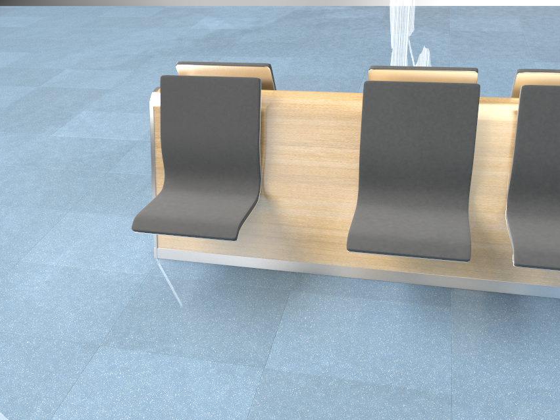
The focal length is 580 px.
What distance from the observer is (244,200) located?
9.03 ft

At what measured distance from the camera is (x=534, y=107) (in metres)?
2.41

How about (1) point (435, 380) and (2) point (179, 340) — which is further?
(2) point (179, 340)

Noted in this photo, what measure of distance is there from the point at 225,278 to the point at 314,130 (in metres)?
0.84

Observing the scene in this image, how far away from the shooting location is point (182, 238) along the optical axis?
3000 millimetres

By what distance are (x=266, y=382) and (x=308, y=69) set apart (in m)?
3.71

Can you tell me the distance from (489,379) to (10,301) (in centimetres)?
221

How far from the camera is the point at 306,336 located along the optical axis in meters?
2.51

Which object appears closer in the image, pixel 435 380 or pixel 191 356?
pixel 435 380

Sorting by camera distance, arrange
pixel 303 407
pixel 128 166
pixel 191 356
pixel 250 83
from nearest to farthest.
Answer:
1. pixel 303 407
2. pixel 191 356
3. pixel 250 83
4. pixel 128 166

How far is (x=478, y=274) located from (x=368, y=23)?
15.2 ft

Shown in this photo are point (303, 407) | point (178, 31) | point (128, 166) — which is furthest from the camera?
point (178, 31)

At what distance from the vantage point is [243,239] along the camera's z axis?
2.92 m

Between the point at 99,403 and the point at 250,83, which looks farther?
the point at 250,83

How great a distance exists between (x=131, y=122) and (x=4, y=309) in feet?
7.09

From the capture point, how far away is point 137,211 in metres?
3.47

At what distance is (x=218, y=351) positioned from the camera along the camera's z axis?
97.1 inches

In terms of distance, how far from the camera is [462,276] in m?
2.69

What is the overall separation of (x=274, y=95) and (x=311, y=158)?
1.15 feet

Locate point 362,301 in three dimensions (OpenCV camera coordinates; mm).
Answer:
(378, 422, 2671)

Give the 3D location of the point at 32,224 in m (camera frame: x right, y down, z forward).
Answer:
(-1.44, 0.09, 3.41)

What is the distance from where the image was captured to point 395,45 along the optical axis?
3.49 m

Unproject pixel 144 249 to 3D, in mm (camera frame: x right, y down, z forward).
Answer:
(-725, 213, 3129)
